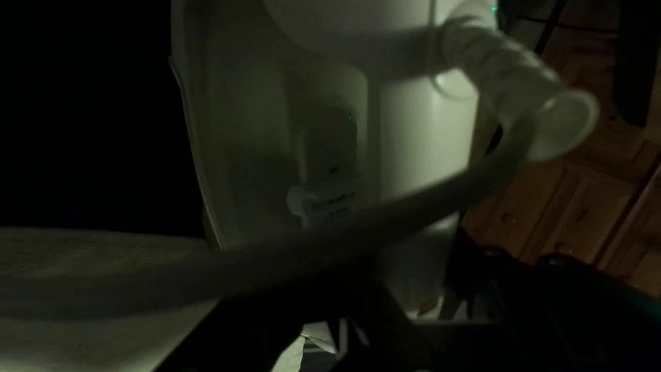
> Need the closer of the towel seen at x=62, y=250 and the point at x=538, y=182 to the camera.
towel seen at x=62, y=250
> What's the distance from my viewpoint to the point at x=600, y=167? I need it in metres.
1.24
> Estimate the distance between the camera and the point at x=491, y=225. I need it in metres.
1.52
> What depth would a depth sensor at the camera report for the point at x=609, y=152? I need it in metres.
1.22
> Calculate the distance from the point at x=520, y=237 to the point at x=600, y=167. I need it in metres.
0.36
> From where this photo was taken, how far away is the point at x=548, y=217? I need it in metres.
1.36
